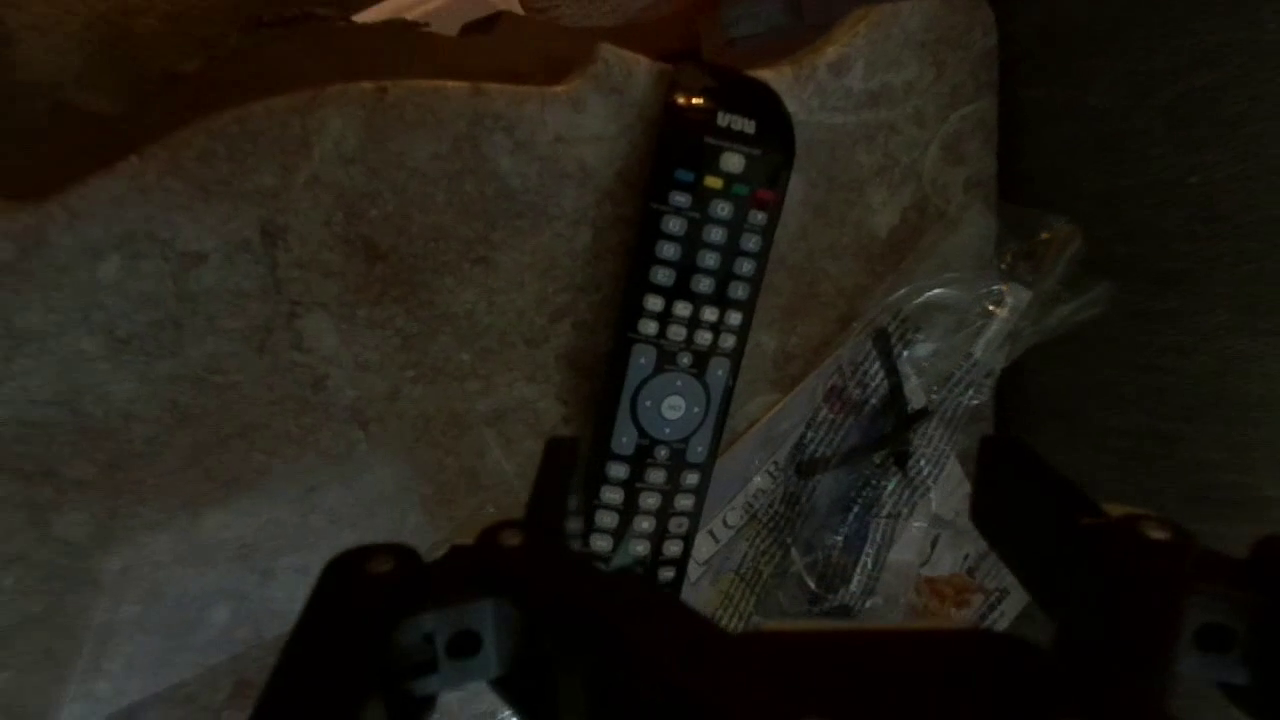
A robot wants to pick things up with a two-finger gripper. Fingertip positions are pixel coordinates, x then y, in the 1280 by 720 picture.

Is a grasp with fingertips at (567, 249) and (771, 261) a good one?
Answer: Yes

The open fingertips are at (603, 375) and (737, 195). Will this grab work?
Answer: No

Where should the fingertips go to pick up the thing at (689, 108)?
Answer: [[551, 350], [751, 337]]

